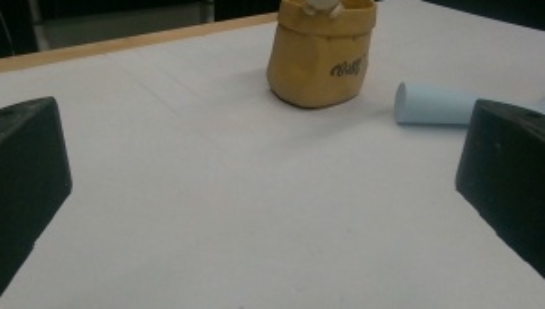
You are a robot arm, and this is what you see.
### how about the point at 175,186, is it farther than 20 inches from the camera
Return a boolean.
False

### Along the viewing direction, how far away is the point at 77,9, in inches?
60.2 inches.

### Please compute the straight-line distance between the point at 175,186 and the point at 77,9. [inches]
63.7 inches.

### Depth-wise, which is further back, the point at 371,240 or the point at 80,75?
The point at 80,75.

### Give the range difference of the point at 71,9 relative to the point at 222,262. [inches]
52.4 inches.

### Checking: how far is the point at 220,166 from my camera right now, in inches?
9.8 inches.

